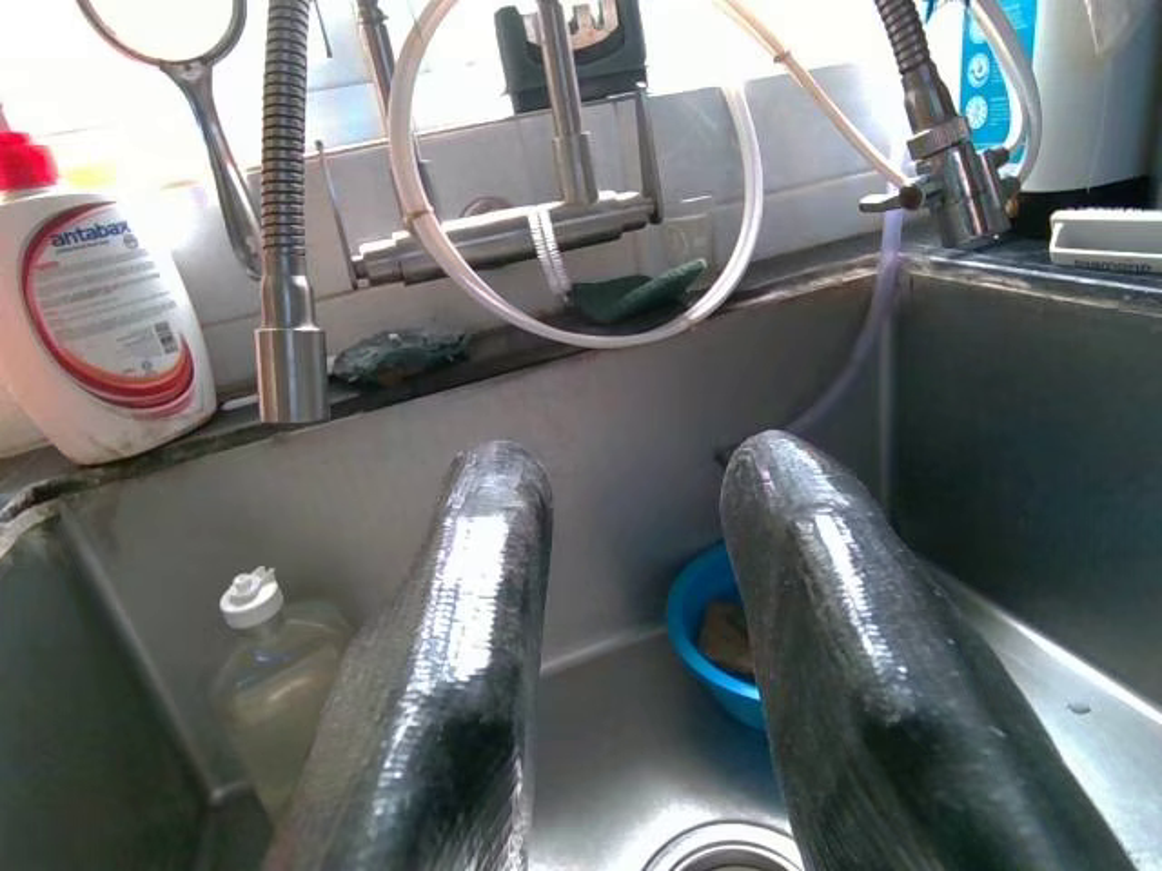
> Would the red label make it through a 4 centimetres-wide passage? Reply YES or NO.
NO
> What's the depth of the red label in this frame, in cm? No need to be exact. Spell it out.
Thirty-five centimetres
